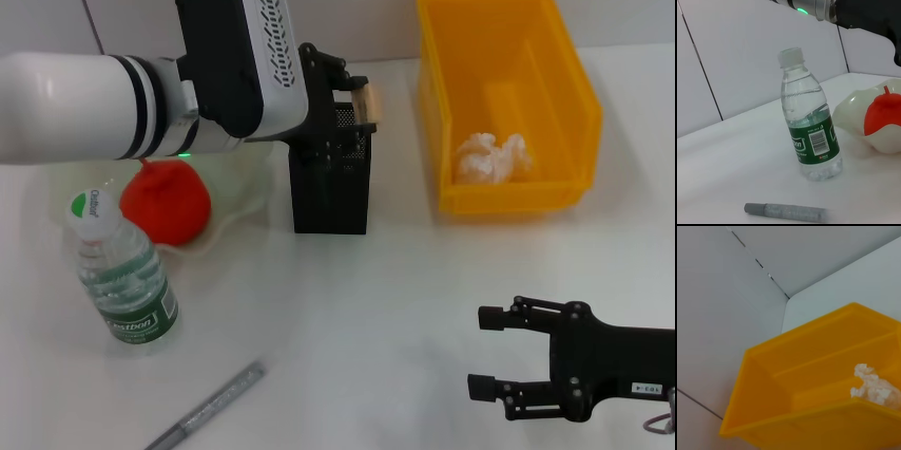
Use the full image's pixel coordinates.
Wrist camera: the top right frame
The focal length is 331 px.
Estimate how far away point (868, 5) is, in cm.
30.2
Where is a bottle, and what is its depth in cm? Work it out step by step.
Position in the image: (809, 127)
Edge pixels: (789, 49), (824, 179)
Apparent span = √((824 − 789)² + (179 − 49)²) = 135 px
True span ≈ 17.8 cm
Distance = focal length × true span / apparent span = 331 × 17.8 / 135 = 43.6 cm
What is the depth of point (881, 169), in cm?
43.3
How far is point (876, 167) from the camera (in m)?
0.442
